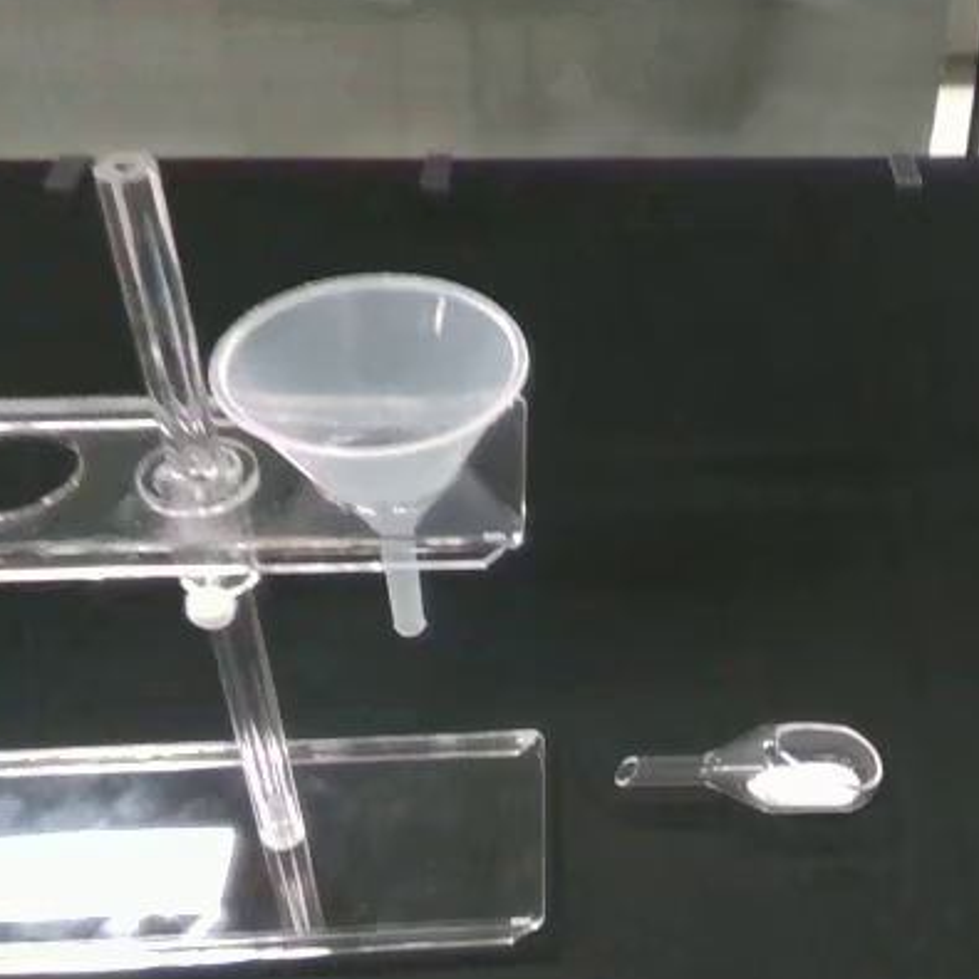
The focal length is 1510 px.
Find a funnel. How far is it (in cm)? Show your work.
Position in the image: (373, 377)
Endpoints: (317, 485), (516, 328)
Size in pixels = √((516 - 317)² + (485 - 328)²) = 253 px
Physical size ≈ 7.5 cm
Depth = focal length · physical size / size in pixels = 1510 · 7.5 / 253 = 44.8 cm
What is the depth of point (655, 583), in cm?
69.7
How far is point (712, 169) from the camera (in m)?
1.00
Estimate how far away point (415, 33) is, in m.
1.20
